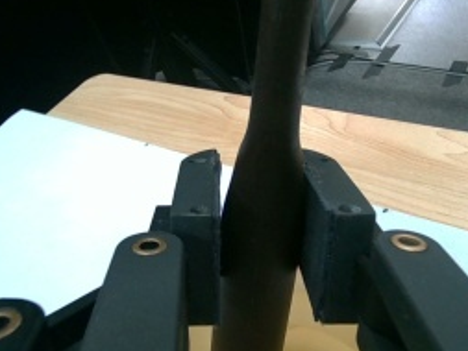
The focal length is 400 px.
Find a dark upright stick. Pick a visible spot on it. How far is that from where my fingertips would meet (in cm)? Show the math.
Where the fingertips would meet: pixel (258, 217), depth ≈ 11.2 cm
Dark upright stick: pixel (270, 157), depth ≈ 8.5 cm
Forward = object depth - fingertip depth = 8.5 - 11.2 = -2.7 cm
Right of the fingertips ≈ 0.0 cm
Down from the fingertips ≈ -1.4 cm
Distance = √(forward² + right² + down²) = √((-2.7)² + 0.0² + (-1.4)²) = 3.0 cm
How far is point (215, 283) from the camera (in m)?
0.079
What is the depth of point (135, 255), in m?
0.070
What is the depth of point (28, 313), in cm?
6.2
